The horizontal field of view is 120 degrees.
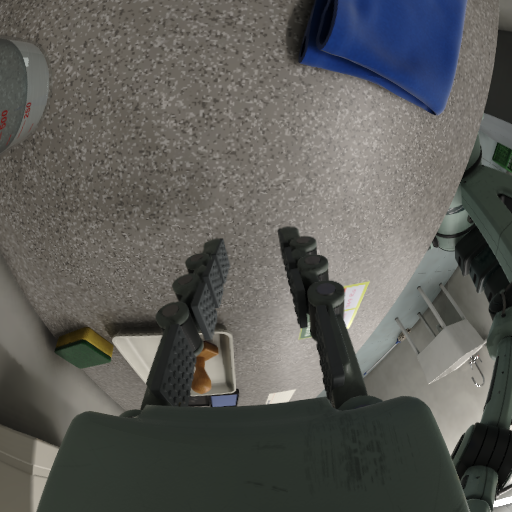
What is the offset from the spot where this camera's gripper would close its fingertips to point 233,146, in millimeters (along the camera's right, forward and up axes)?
(-17, 41, 95)

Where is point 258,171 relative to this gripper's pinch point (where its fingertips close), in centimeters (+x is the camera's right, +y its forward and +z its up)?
(0.4, 6.0, 7.8)

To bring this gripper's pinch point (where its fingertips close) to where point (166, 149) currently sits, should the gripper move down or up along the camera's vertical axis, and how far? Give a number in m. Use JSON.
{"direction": "up", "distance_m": 0.092}

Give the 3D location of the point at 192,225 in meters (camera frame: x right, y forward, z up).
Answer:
(-0.062, 0.233, 0.030)

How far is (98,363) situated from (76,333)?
63mm

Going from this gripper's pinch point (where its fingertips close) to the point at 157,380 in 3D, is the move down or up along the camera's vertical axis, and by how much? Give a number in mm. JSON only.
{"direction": "down", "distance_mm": 36}

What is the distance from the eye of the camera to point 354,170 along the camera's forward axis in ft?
0.728

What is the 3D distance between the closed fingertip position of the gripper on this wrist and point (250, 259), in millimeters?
123

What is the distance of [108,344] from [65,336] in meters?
0.080

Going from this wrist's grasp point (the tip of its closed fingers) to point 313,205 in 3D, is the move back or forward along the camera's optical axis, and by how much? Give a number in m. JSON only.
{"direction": "forward", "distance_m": 0.092}

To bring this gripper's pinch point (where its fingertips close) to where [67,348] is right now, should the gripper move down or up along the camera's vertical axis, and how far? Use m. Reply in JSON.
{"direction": "down", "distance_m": 0.141}

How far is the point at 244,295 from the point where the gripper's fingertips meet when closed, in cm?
16.7

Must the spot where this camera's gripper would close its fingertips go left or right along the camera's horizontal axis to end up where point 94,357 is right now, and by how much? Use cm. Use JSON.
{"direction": "left", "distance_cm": 25.2}

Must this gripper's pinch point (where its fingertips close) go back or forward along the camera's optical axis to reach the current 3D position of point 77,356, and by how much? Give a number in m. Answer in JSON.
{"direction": "forward", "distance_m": 0.150}

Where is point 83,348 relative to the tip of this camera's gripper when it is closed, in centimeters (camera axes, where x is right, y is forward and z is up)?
(-25.7, 13.7, -13.6)

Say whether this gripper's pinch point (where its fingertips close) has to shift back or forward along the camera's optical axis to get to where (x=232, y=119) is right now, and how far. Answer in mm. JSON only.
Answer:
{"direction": "forward", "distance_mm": 26}

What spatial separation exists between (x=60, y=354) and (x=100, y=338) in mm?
90

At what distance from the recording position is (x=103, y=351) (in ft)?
1.021

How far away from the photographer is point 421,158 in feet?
0.723

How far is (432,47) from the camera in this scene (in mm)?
122
